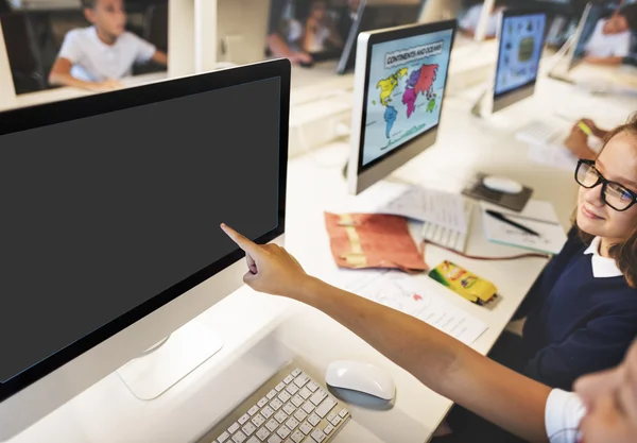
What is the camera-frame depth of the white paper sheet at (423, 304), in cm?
101.0
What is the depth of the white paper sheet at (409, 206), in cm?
136.9
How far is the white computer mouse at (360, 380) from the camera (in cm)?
78.5
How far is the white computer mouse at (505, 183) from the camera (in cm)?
152.1
